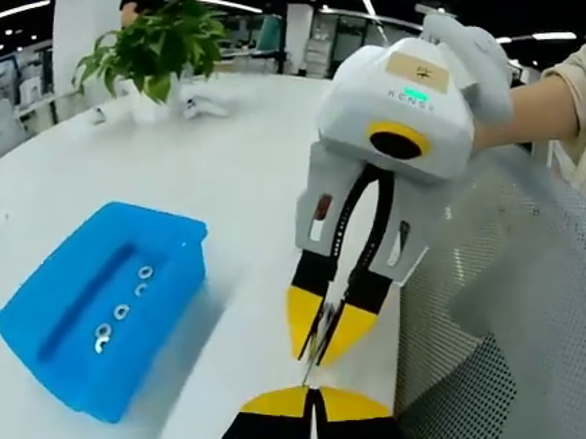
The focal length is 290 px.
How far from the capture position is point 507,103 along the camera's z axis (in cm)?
8.6

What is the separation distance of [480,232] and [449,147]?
194 millimetres

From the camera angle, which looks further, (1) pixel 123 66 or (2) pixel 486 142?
(1) pixel 123 66

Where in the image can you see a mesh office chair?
(531, 344)

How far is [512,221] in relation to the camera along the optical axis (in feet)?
0.685

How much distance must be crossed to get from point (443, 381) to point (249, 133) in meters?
0.545

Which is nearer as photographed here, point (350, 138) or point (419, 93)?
point (419, 93)

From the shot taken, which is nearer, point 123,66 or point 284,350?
point 284,350

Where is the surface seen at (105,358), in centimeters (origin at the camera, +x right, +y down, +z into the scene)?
(-10.4, 7.1, 11.6)

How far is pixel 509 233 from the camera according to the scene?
205 millimetres

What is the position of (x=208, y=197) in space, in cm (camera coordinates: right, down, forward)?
(-10.9, -3.0, 35.3)

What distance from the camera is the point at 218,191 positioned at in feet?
1.204

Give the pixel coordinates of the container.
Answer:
[74, 357]

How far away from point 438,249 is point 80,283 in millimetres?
357

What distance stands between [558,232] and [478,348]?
12.0 centimetres

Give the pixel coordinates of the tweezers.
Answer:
(325, 325)

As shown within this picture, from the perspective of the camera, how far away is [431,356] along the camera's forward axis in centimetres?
18.6

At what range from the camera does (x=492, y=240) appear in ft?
0.724

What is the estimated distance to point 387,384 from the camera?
166 mm

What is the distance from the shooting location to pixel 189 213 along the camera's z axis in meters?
0.323
